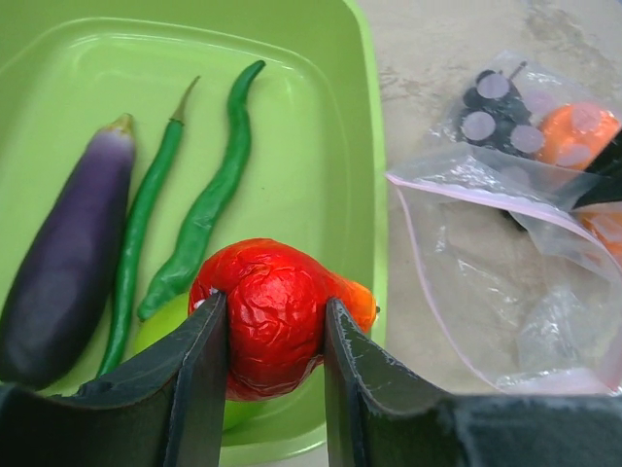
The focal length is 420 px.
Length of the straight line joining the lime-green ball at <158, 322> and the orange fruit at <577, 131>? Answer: 35.7 cm
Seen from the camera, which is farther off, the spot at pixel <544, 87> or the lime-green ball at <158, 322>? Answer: The spot at pixel <544, 87>
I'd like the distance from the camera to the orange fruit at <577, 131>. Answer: 35.4 cm
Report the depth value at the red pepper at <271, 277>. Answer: 13.6 cm
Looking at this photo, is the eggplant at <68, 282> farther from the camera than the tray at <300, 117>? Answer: No
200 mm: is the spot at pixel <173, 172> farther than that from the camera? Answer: Yes
